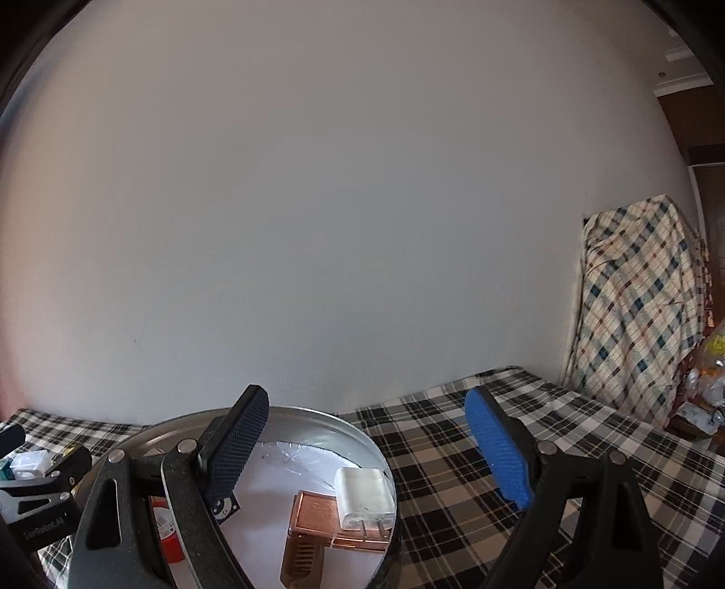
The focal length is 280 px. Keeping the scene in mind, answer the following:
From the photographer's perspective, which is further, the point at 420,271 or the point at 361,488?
the point at 420,271

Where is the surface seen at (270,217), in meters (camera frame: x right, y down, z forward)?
(-0.125, -0.124, 0.339)

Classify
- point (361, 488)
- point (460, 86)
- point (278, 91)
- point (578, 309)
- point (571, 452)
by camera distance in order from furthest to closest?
point (578, 309) > point (460, 86) > point (278, 91) > point (571, 452) > point (361, 488)

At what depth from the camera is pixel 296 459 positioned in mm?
263

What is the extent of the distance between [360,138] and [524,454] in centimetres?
40.9

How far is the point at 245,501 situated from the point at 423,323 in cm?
32.9

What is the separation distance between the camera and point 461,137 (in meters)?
0.379

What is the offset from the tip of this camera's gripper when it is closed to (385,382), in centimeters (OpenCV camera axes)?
(3.0, 6.8, 27.6)

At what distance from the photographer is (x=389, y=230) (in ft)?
1.238

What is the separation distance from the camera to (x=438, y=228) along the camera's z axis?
39.4cm

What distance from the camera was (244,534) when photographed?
0.506ft

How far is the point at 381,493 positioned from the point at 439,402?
0.247 meters

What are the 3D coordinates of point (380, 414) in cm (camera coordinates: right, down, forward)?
(2.3, 14.5, 37.4)

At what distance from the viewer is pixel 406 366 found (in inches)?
16.14

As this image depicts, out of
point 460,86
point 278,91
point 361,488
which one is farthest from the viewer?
point 460,86

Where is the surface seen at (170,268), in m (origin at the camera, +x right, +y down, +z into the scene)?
(-0.270, -0.059, 0.316)

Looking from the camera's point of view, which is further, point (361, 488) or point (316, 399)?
point (316, 399)

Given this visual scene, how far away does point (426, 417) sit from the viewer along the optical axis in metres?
0.350

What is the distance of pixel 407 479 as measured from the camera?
234mm

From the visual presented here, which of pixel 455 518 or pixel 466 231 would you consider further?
pixel 466 231

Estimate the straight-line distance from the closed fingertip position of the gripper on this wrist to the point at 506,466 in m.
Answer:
0.077

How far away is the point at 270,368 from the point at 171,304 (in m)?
0.171

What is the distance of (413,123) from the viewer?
358 mm

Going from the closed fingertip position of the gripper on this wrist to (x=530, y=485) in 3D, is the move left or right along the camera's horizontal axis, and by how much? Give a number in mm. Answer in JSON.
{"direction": "right", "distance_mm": 42}

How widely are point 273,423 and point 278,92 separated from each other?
451 millimetres

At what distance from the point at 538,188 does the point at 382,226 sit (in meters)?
0.343

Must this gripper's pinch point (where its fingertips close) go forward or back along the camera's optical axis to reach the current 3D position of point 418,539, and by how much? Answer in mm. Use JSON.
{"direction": "forward", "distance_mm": 28}
